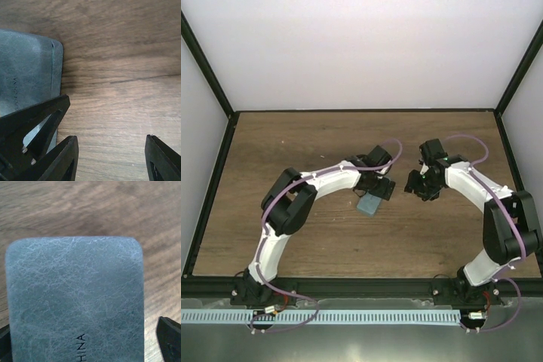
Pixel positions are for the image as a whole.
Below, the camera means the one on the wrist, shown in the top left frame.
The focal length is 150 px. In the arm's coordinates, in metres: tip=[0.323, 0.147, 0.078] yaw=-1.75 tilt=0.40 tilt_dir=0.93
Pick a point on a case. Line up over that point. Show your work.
Case: pixel (27, 64)
Spot straight below the gripper: (134, 108)
Error right in the picture ≈ -0.101 m
Error up in the picture ≈ 0.046 m
Picture right, in the arm's axes = (cos(yaw), sin(yaw)) = (cos(-1.75), sin(-1.75)) = (-0.178, -0.984)
Picture up, in the arm's axes = (-sin(yaw), cos(yaw)) = (0.984, -0.178)
Move = error right × picture right + error up × picture up = -0.101 × (-0.178, -0.984) + 0.046 × (0.984, -0.178) = (0.063, 0.091) m
Goal = tip + move = (0.323, 0.147) + (0.063, 0.091) = (0.386, 0.238) m
Distance to move = √(0.063² + 0.091²) = 0.111 m
Lined up already (within 0.02 m)? 0.111 ≥ 0.02, so no
